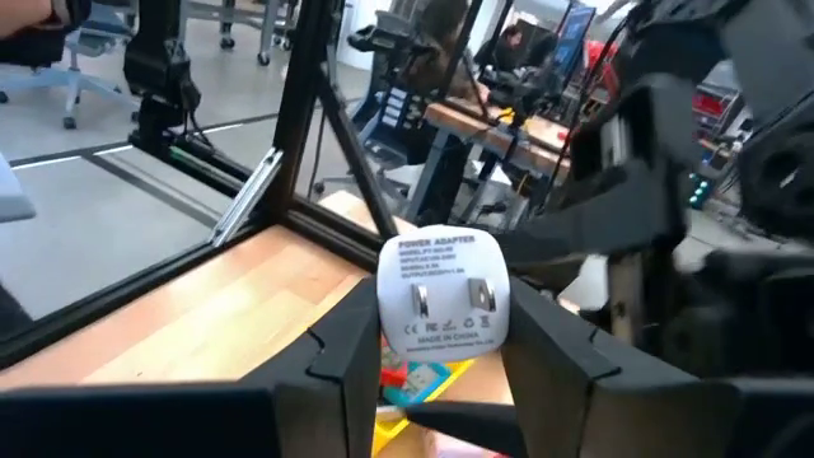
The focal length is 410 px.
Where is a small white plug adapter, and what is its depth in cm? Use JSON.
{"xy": [444, 291], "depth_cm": 9.4}
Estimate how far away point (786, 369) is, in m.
0.125
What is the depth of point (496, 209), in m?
2.975
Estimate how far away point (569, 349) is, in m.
0.068
